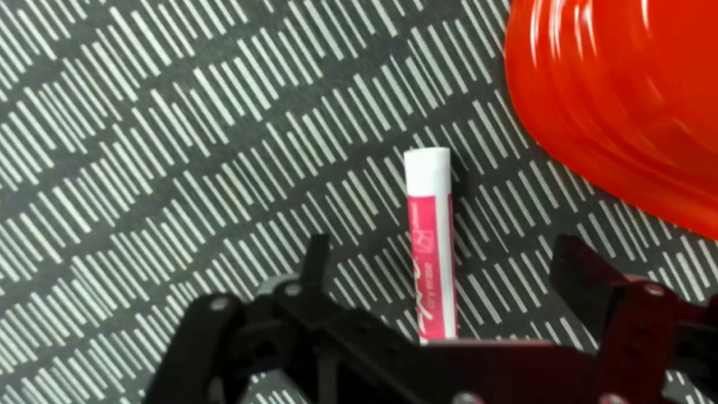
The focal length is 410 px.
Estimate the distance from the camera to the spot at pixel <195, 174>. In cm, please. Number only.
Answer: 17.9
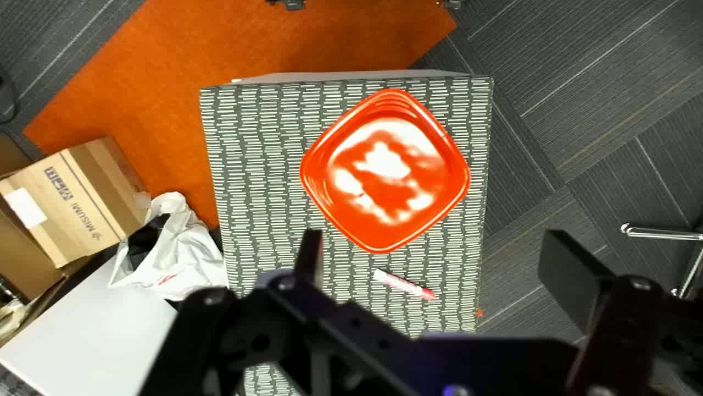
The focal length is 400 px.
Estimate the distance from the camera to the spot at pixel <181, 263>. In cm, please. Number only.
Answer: 117.9
